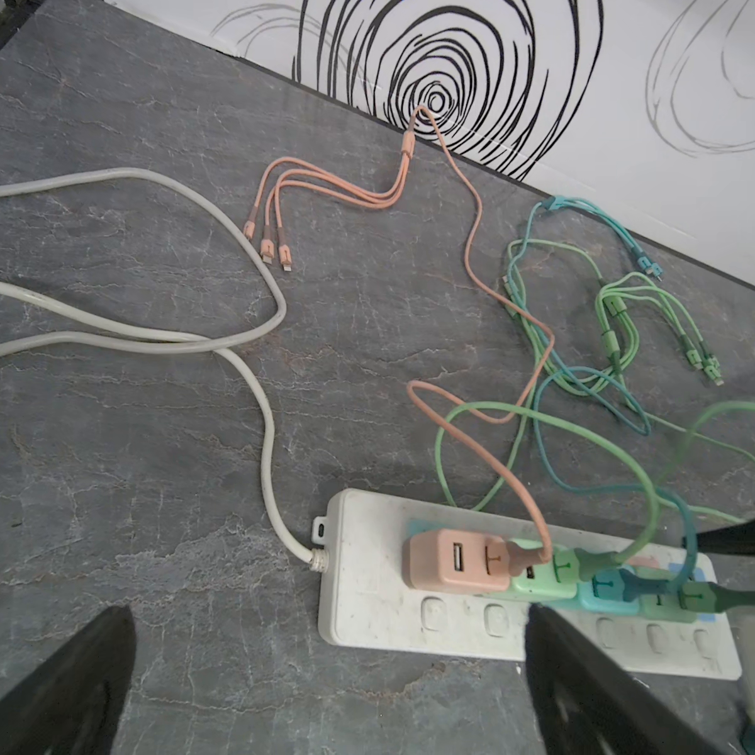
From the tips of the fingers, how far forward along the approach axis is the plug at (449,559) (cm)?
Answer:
9.2 cm more.
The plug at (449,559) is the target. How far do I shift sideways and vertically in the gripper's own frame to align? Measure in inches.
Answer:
You'd move 2.5 in right and 3.2 in down.
